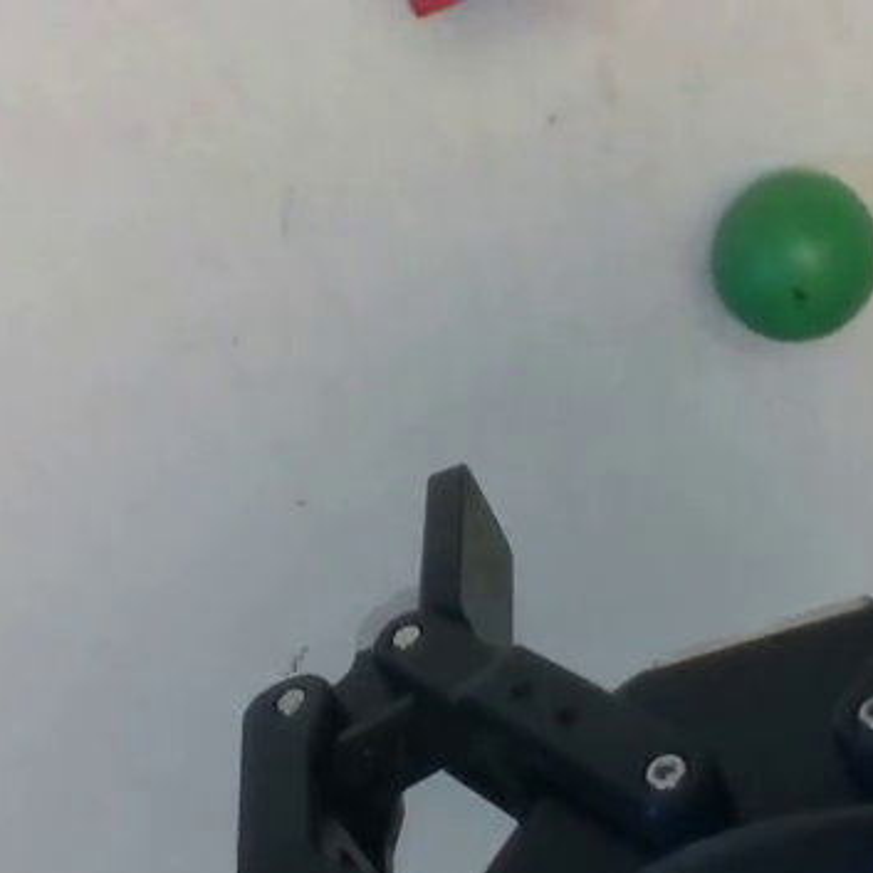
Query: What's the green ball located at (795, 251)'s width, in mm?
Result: Roughly 44 millimetres.
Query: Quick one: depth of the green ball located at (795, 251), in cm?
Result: 38.3 centimetres, roughly.
